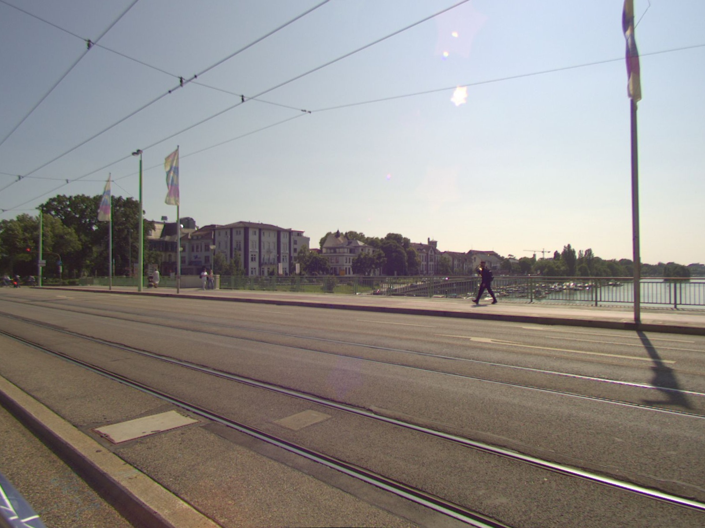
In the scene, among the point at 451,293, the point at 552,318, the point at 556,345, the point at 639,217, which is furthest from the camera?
the point at 451,293

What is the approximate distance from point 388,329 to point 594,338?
4.94 meters

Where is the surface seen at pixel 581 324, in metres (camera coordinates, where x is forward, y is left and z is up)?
(12.96, -6.67, -1.73)

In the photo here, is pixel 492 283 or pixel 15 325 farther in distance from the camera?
pixel 492 283

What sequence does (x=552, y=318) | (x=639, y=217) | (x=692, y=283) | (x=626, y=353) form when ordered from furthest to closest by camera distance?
(x=692, y=283) → (x=552, y=318) → (x=639, y=217) → (x=626, y=353)

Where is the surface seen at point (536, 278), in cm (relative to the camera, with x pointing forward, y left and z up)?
(1886, -778, -62)

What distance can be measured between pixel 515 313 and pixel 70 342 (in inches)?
511

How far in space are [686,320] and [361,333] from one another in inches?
368

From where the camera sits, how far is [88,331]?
10.5 m

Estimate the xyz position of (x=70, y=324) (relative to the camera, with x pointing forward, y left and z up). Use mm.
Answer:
(11938, 7763, -1635)

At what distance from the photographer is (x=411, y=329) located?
12.0 metres

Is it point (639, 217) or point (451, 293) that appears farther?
point (451, 293)

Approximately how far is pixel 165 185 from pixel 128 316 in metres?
16.5

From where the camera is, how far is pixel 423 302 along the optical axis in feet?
65.7

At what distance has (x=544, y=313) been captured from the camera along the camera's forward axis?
49.2ft

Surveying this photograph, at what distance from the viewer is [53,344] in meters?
8.57

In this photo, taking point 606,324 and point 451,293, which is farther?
point 451,293

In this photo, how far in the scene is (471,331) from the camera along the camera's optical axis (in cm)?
1180

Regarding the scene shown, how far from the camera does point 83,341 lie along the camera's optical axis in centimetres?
908

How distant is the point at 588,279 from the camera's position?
1754cm

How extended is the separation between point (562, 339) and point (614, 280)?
8.66m

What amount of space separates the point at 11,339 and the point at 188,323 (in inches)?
164

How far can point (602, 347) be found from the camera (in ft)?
28.8
